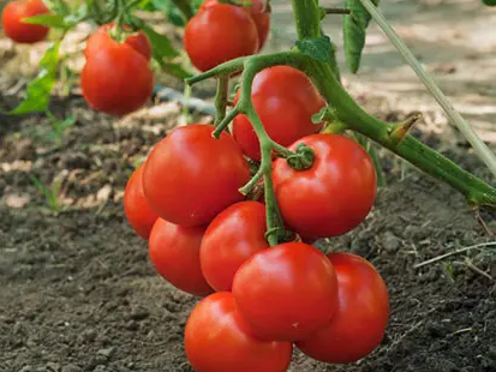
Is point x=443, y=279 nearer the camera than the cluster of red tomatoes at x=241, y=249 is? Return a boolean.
False
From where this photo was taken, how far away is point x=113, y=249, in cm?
141.4 centimetres or so.
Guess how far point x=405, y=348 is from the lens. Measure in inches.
Looks like 44.3 inches.
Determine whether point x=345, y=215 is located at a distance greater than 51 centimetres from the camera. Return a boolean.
True
